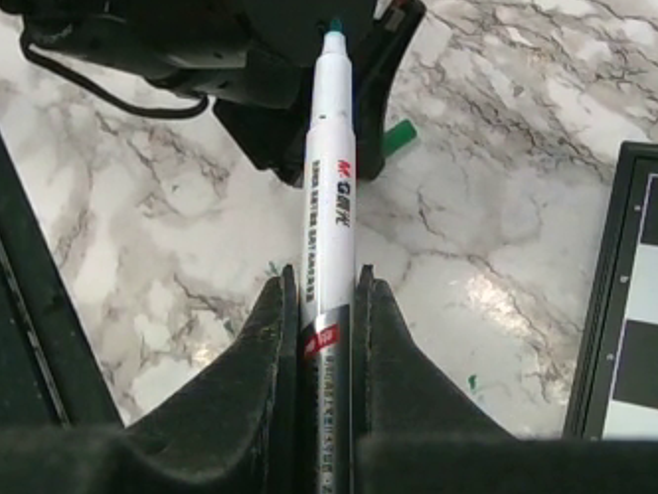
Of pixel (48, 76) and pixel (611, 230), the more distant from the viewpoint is pixel (48, 76).
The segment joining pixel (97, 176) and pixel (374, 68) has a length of 23.6 centimetres.
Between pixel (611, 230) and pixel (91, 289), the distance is 29.2 centimetres.
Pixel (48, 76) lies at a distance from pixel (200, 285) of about 23.1 centimetres.
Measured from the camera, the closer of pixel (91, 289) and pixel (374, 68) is pixel (374, 68).
